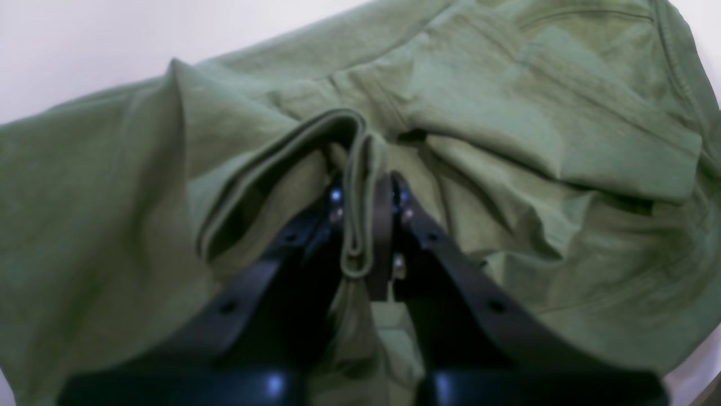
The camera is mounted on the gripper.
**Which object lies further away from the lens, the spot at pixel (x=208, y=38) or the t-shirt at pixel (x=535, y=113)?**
the t-shirt at pixel (x=535, y=113)

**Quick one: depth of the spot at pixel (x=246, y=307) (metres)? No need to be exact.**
0.06 metres

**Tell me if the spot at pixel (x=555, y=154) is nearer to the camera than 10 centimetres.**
no

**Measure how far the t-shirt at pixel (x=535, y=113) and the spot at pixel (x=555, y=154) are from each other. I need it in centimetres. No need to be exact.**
3 centimetres

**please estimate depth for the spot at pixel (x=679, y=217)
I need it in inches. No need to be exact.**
7 inches

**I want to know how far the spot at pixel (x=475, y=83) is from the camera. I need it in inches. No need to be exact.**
8 inches

